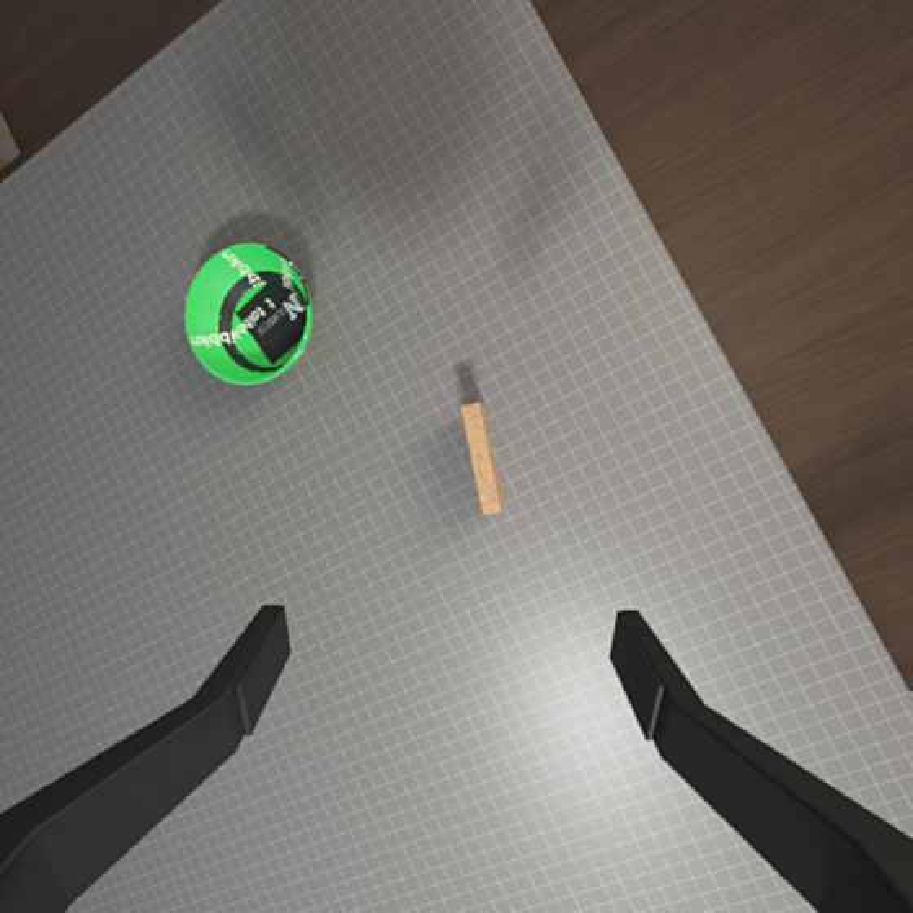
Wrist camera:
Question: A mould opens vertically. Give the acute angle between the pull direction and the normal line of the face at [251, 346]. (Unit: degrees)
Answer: 0

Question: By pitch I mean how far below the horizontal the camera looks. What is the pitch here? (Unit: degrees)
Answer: 80

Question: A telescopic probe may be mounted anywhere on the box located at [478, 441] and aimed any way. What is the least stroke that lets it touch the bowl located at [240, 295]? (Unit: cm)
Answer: 10.1

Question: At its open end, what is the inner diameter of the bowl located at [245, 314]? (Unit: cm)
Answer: 8.1

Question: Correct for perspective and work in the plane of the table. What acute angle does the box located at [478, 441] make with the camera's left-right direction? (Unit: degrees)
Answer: 78

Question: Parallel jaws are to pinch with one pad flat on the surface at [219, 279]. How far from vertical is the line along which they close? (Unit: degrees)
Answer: 62

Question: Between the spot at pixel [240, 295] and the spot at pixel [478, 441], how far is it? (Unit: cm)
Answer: 19.0

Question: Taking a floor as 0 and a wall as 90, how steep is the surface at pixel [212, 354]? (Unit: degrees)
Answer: 63

